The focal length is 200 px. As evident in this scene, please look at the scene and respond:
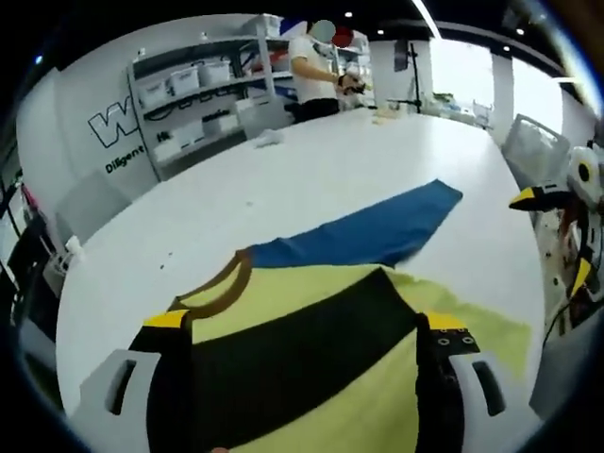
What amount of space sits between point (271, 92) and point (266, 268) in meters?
2.341

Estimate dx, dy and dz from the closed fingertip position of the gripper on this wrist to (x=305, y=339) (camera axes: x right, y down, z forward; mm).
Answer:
(2, 65, 58)

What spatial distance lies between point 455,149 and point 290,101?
9.883 feet

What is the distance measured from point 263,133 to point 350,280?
861mm

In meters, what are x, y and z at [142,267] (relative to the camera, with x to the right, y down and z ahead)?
(-0.329, 0.084, 0.301)

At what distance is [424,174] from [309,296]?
419 millimetres

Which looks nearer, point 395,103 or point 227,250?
point 227,250

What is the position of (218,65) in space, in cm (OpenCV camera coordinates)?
(-88.1, -162.0, 139.4)

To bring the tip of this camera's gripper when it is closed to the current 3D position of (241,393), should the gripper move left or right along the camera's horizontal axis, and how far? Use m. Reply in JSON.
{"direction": "left", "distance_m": 0.060}

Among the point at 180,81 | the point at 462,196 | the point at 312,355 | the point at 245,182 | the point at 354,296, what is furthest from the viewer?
the point at 180,81

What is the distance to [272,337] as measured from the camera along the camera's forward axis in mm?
187

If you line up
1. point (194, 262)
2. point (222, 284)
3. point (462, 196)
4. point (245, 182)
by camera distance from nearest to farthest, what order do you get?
point (222, 284) → point (194, 262) → point (462, 196) → point (245, 182)

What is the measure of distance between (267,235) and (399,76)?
5.049 m

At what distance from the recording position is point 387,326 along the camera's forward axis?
0.178 meters

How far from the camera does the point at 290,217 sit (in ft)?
1.180

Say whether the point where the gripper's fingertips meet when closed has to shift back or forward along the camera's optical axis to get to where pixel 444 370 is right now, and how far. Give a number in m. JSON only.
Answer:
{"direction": "back", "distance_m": 0.080}

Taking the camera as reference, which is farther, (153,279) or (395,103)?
(395,103)

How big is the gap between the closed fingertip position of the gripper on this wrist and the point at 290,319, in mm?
95

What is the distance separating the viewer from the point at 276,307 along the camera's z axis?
217 millimetres

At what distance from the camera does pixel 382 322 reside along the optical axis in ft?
0.601

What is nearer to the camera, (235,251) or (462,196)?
(235,251)

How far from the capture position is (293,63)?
3.385 ft

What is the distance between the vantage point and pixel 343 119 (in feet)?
3.679

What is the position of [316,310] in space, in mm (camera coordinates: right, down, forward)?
(12, 93, 208)

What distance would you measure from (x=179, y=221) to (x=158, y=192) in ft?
1.198

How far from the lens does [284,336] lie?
0.187 m

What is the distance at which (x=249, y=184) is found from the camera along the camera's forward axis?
0.502 m
